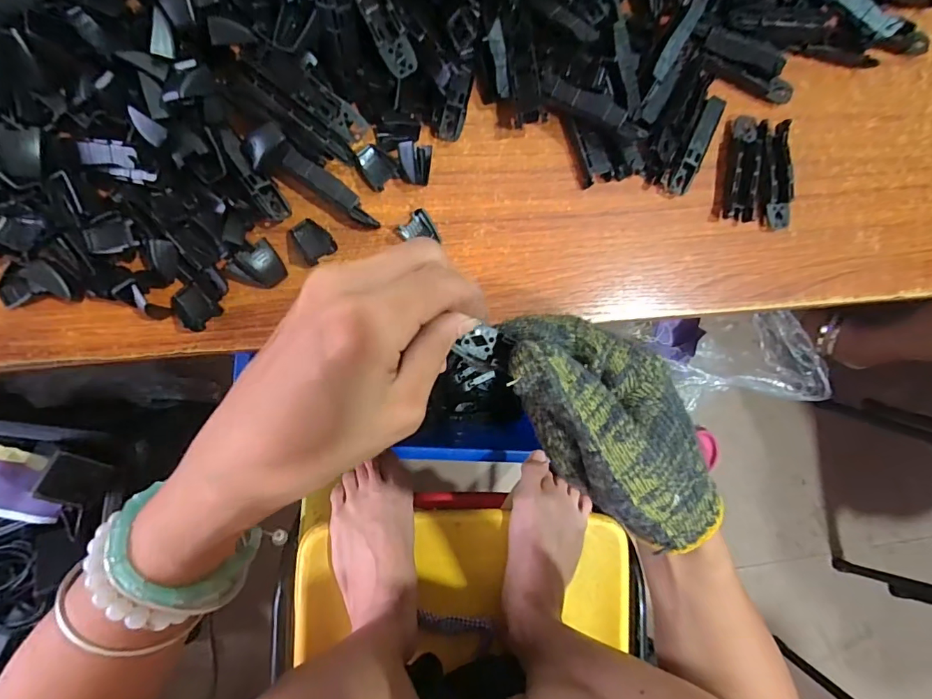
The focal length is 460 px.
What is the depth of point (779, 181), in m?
0.281
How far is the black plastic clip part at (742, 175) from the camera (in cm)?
28.5
